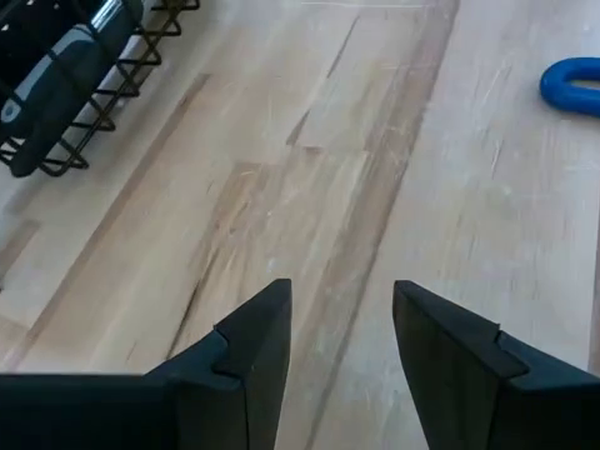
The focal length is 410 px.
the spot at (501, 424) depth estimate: 5.6 centimetres.
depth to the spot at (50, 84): 21.7 centimetres.
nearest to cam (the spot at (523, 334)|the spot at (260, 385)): The spot at (260, 385).
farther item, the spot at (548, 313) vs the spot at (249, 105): The spot at (249, 105).
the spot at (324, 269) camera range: 15.8 centimetres.
